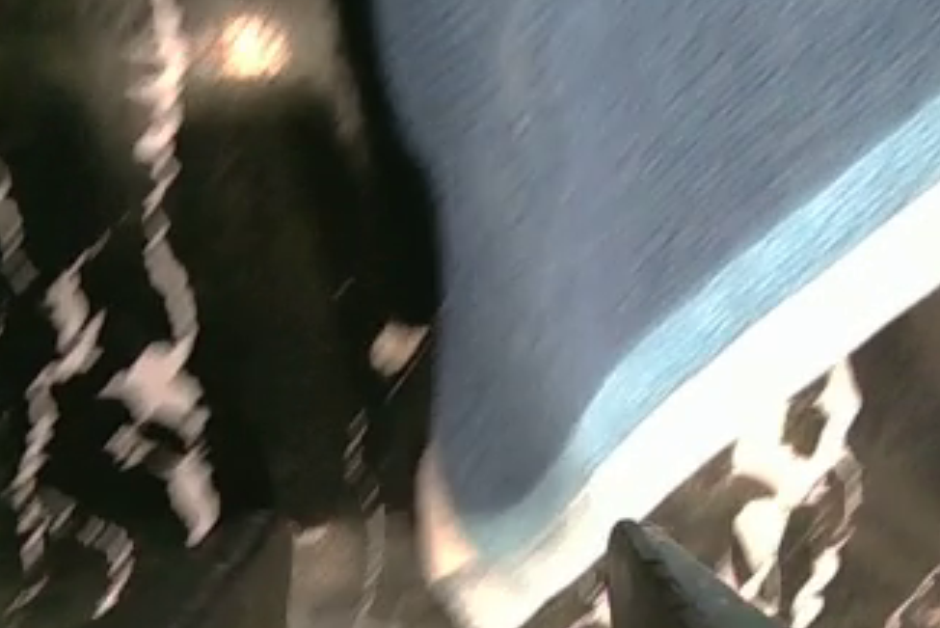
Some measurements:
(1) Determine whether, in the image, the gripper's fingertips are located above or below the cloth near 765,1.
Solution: below
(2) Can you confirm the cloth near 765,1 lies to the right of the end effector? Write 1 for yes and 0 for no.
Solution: 1
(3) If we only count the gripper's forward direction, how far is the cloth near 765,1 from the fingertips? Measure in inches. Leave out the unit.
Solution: 2.2
